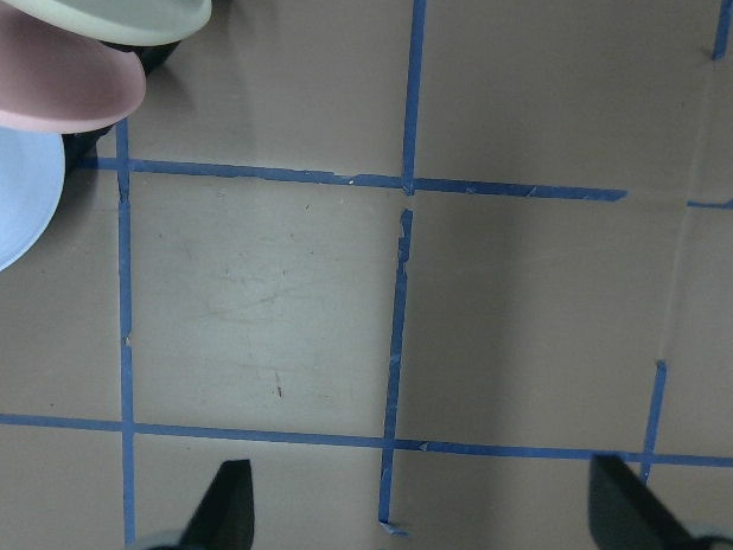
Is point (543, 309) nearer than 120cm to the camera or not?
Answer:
yep
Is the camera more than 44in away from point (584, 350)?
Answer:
nope
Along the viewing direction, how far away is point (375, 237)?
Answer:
47.4cm
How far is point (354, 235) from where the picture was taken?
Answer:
47.4cm
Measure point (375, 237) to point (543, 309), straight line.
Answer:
16.2cm
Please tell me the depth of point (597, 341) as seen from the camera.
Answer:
48.9cm
